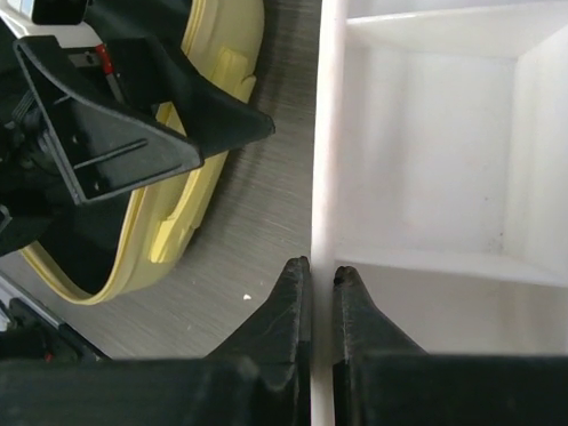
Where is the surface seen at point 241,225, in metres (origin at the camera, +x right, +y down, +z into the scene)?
(-0.044, 0.014, 0.545)

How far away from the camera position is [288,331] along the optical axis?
0.299ft

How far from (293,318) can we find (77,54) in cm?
31.1

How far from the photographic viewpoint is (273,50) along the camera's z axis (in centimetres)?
50.1

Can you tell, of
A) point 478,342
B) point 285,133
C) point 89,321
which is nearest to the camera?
point 478,342

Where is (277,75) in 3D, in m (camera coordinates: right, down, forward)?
(-0.005, -0.138, 0.501)

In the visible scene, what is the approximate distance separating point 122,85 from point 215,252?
10.03 inches

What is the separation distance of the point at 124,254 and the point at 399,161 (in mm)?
348

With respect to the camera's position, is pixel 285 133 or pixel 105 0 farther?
pixel 105 0

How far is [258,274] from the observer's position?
53.6cm

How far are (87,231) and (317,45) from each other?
1.224ft

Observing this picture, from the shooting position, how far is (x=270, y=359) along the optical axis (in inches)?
3.10

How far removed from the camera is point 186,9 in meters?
0.544

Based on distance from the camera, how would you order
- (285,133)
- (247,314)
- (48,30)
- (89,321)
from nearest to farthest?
(48,30), (285,133), (247,314), (89,321)

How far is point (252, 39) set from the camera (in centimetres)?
46.9

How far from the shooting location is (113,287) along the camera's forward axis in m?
0.501

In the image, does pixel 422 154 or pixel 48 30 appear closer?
pixel 422 154

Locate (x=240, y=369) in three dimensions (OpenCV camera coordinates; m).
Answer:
(-0.003, 0.012, 0.039)

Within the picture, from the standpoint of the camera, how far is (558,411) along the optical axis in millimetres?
30

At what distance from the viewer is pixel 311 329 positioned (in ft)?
0.303

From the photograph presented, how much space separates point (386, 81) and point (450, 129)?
0.109ft

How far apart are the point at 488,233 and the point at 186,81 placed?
260 mm

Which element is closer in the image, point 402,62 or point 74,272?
point 402,62
